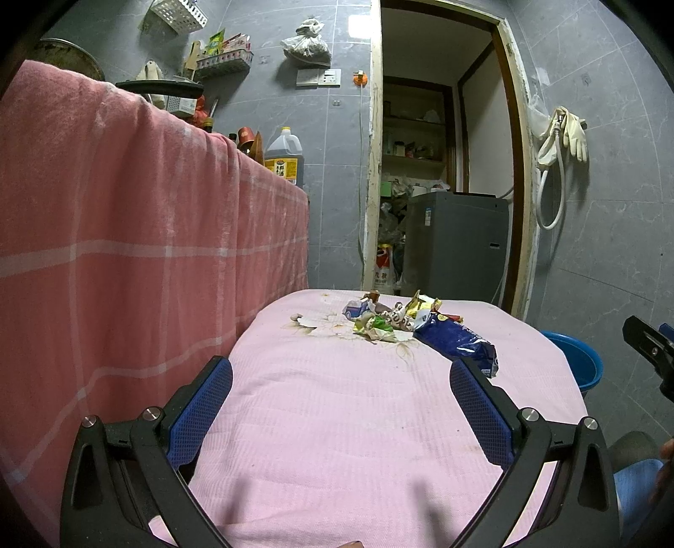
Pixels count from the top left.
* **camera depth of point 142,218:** 14.6 cm
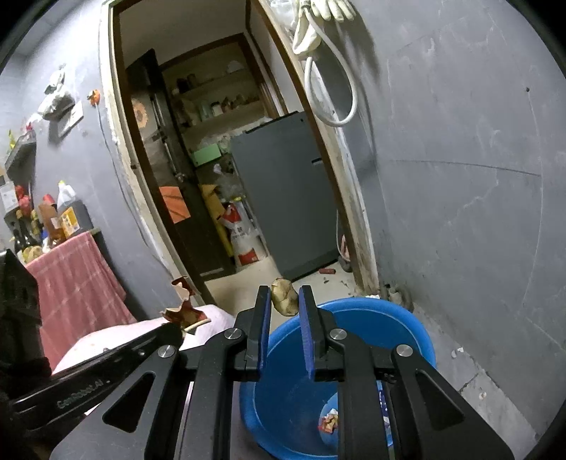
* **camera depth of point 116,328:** 34.8 cm
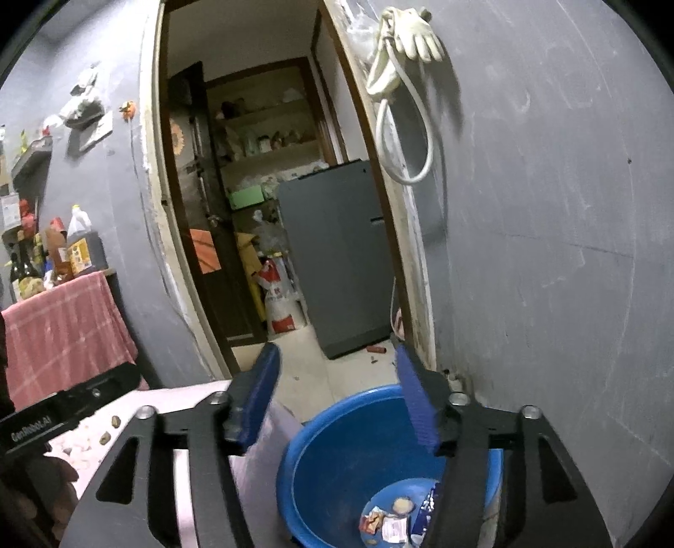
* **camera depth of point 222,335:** 84.9 cm
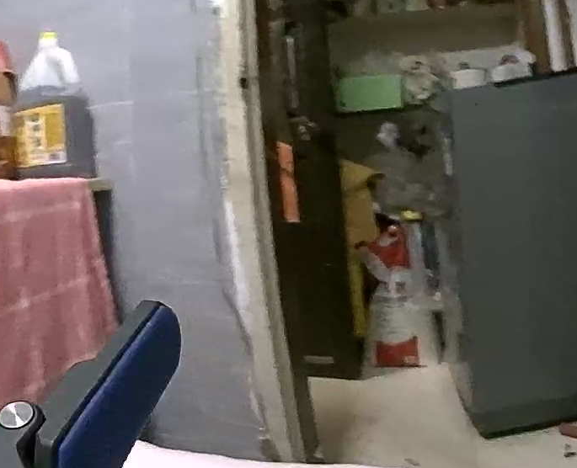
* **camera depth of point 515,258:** 105.1 cm
